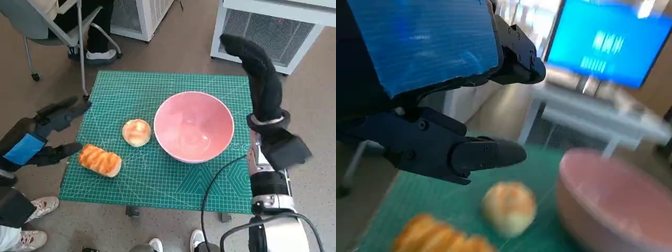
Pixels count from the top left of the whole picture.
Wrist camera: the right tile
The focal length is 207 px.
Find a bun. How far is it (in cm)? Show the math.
Location: (509, 207)
Endpoints: (490, 187), (528, 225)
Apparent size = sqrt((528 - 490)^2 + (225 - 187)^2) = 54 px
True size: about 7.7 cm
Distance from the camera = focal length * true size / apparent size = 207 * 7.7 / 54 = 29.5 cm
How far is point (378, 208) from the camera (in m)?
0.264
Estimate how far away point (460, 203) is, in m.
0.311
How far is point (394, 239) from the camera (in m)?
0.238
